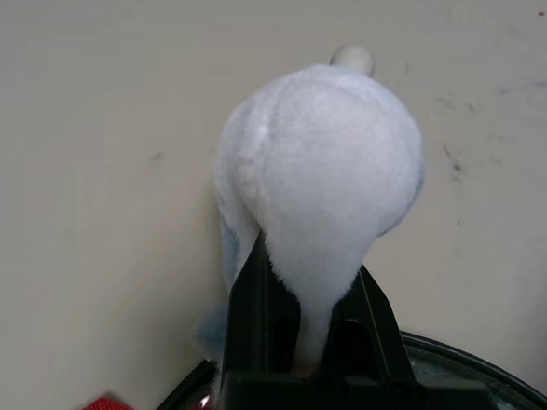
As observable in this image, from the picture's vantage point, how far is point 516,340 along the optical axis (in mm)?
159

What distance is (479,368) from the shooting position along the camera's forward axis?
0.15 metres

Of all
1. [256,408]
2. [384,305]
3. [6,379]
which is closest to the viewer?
[256,408]

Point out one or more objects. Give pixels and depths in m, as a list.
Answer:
- soft white wad (325, 173): 0.105 m

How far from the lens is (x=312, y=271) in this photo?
0.335 feet

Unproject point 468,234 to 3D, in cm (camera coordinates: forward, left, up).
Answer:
(18.8, -9.9, -1.5)

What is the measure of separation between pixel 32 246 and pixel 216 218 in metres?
0.10

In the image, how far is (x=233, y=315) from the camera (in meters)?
0.09

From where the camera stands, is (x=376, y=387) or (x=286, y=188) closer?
(x=376, y=387)

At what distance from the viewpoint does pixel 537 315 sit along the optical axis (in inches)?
6.49

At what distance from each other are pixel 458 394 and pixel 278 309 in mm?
42

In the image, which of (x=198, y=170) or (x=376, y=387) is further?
(x=198, y=170)

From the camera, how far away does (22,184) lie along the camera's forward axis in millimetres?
202

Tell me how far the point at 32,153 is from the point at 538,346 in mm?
276

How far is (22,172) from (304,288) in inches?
7.41

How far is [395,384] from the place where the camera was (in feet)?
0.20

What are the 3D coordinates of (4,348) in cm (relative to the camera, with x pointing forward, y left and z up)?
(15.8, 11.9, -6.3)

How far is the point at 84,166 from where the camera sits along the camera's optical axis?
208mm
